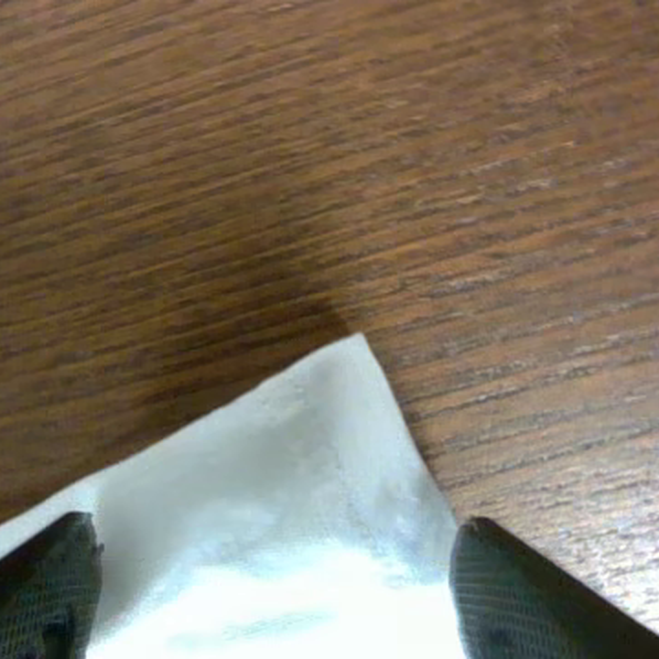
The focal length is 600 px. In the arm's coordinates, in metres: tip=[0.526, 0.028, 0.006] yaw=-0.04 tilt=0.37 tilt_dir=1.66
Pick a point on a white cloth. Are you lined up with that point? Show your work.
White cloth: at (273, 520)
Spot straight below the gripper: (276, 522)
Offset right in the image ≈ 0.000 m
Offset up in the image ≈ 0.000 m
Image right, in the arm's axes = (cos(yaw), sin(yaw)) = (cos(-0.04), sin(-0.04)) = (0.999, -0.040)
Image up, in the arm's axes = (-sin(yaw), cos(yaw)) = (0.040, 0.999)
Move = offset right * image right + offset up * image up = 0.000 * (0.999, -0.040) + 0.000 * (0.040, 0.999) = (0.000, 0.000) m
Target = tip + move = (0.526, 0.028) + (0.000, 0.000) = (0.526, 0.028) m
Length of the move = sqrt(0.000^2 + 0.000^2) = 0.000 m
Lined up (within 0.02 m)? 0.000 < 0.02, so yes
